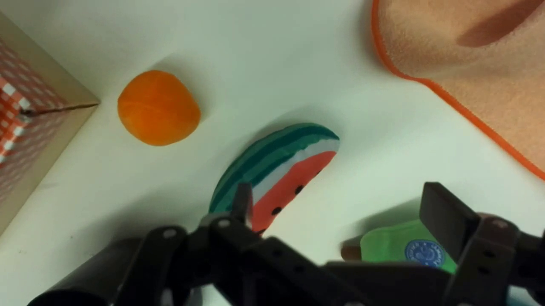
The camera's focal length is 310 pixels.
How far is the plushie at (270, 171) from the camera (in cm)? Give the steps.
Real span ≈ 4.9 cm
Edge pixels: (246, 148), (295, 195)
Span in pixels = √((295 - 246)² + (195 - 148)²) = 68 px
Distance = focal length · real span / span in pixels = 310 · 4.9 / 68 = 22.3 cm
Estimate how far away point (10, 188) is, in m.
0.214
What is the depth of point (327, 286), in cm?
7.7
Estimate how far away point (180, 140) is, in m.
0.235
